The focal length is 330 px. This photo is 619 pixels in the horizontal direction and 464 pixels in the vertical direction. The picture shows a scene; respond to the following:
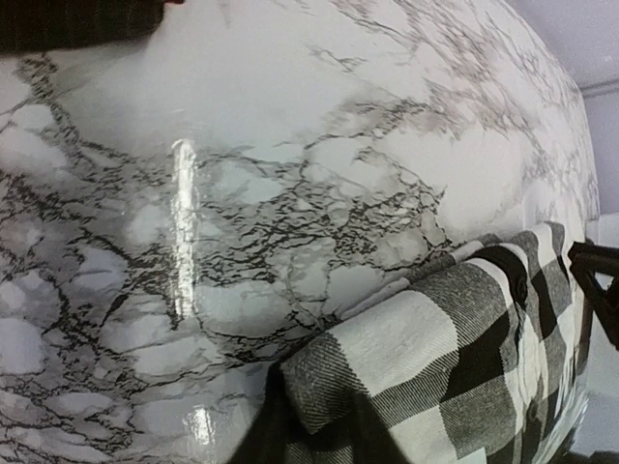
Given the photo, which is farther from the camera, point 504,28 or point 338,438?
point 504,28

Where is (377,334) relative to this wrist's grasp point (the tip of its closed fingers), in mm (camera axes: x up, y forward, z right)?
(23, 5, 18)

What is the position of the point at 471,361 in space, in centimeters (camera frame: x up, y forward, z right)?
(-4.9, 11.3, 6.2)

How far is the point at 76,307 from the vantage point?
0.297ft

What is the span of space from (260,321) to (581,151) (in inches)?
23.43

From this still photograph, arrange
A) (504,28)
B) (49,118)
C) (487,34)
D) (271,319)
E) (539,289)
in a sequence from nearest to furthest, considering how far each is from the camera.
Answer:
1. (49,118)
2. (271,319)
3. (539,289)
4. (487,34)
5. (504,28)

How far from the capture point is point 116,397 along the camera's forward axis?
0.312ft

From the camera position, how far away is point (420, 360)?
0.327ft

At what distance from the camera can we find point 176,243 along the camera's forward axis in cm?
11.1

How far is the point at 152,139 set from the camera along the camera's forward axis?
10.6 cm

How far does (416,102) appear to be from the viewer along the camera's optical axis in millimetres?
179

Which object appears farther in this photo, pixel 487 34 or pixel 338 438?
pixel 487 34

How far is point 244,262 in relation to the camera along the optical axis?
0.124 metres

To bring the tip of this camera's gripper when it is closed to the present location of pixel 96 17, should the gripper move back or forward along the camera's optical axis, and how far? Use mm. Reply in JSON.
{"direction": "back", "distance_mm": 17}

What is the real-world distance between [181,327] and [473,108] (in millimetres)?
239

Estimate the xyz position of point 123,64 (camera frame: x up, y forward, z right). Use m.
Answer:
(0.067, 0.098, -0.074)

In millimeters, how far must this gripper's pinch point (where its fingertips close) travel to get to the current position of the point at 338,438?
15

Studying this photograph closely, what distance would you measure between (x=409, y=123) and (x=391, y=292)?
9.6 centimetres

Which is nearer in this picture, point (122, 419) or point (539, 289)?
point (122, 419)

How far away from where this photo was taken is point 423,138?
180mm

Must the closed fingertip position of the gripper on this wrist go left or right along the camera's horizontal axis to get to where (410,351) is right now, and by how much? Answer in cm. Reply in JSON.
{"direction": "right", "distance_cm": 3.0}

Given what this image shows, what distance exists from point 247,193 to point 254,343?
60 millimetres

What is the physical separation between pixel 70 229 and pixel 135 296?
34 mm

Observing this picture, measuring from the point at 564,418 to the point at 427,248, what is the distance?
517 mm

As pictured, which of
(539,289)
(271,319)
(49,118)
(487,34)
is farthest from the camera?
(487,34)

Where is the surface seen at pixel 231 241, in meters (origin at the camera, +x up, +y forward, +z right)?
(-0.001, 0.122, -0.032)

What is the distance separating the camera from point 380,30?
168 millimetres
